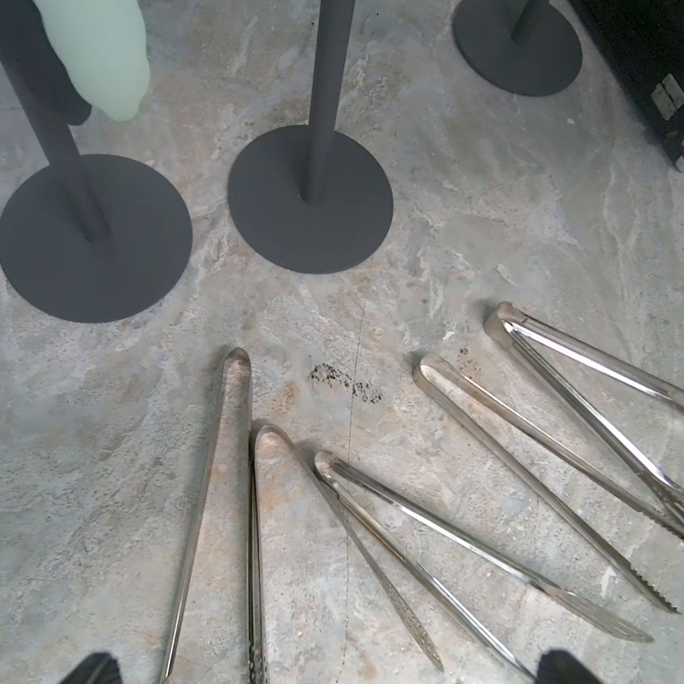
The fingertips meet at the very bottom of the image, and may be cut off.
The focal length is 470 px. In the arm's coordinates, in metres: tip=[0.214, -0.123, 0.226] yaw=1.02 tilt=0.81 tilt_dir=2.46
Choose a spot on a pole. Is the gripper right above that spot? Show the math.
Pole: at (342, 14)
Where the gripper would land: (280, 603)
Gap right in the image: about 0.019 m
Gap up in the image: about 0.288 m
Image right, in the arm's axes = (cos(yaw), sin(yaw)) = (cos(1.02), sin(1.02)) = (0.523, 0.852)
Image up, in the arm's axes = (-sin(yaw), cos(yaw)) = (-0.852, 0.523)
Move = gap right * image right + gap up * image up = 0.019 * (0.523, 0.852) + 0.288 * (-0.852, 0.523) = (-0.235, 0.167) m
New position = tip + move = (0.214, -0.123) + (-0.235, 0.167) = (-0.021, 0.044) m
Distance to move = sqrt((-0.235)^2 + 0.167^2) = 0.288 m
Lined up (within 0.02 m)? 0.288 >= 0.02, so no
